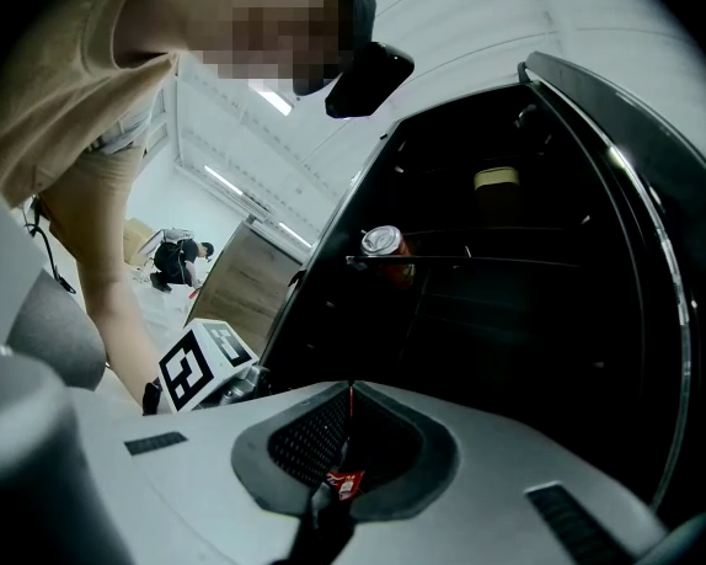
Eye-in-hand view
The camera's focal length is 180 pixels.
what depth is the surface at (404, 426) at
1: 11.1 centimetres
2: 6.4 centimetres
2
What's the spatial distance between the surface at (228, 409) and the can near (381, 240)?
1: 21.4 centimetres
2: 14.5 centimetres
1
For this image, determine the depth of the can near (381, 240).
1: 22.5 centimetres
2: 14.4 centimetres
1
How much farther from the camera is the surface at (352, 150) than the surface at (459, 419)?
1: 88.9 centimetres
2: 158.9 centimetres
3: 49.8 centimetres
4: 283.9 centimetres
4
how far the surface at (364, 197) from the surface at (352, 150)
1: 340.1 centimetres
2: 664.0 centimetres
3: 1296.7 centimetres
1
